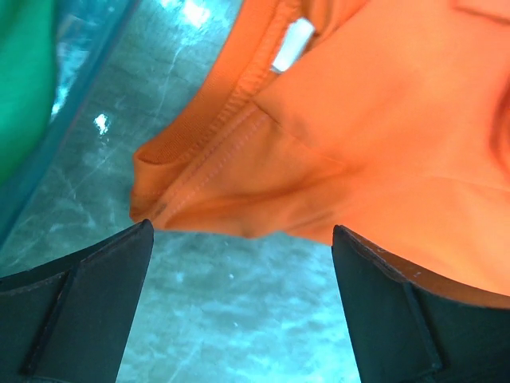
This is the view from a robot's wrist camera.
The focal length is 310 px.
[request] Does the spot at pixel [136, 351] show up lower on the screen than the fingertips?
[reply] Yes.
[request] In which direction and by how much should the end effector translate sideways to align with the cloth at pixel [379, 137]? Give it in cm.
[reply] I'd say 8.5 cm right.
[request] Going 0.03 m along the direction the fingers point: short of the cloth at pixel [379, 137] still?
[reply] yes
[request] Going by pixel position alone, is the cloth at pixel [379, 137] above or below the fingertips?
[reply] In the photo, the cloth at pixel [379, 137] is above the fingertips.
